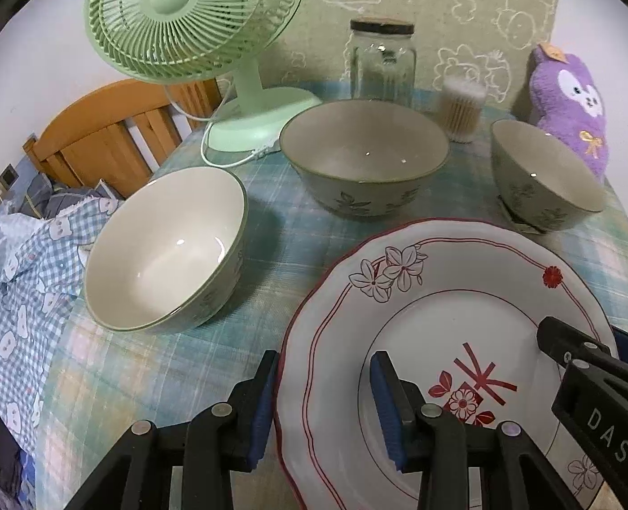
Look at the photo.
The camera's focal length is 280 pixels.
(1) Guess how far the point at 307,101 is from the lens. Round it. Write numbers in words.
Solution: thirty-four centimetres
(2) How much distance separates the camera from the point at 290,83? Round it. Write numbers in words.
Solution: forty-one centimetres
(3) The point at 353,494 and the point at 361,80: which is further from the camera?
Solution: the point at 361,80
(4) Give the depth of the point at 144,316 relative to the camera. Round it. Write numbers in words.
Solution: sixteen centimetres
